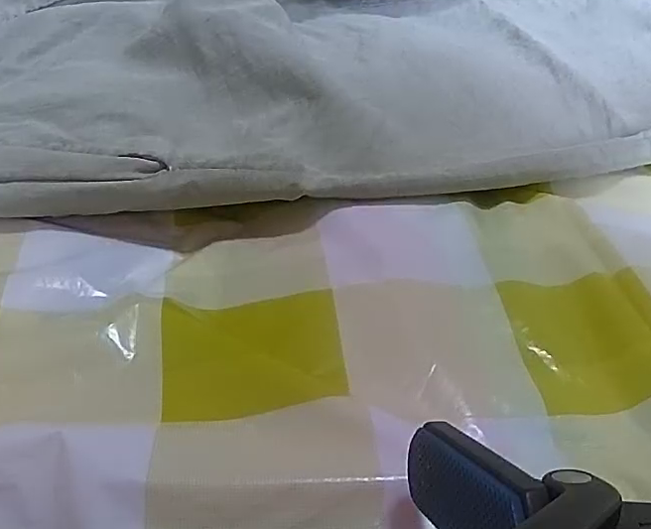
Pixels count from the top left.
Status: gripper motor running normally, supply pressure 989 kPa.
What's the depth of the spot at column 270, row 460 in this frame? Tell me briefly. Close to 178 millimetres.
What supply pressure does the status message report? 989 kPa
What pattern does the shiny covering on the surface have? It has a pattern of large checks.
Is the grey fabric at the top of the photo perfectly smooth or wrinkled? Somewhat wrinkled
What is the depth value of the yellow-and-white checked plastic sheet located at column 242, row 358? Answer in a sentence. The yellow-and-white checked plastic sheet located at column 242, row 358 sits about 210 millimetres away.
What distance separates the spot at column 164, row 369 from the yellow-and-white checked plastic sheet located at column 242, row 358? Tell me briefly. Best guess: 23 millimetres.
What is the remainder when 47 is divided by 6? The remainder is 5.
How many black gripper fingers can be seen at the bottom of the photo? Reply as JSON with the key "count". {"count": 1}
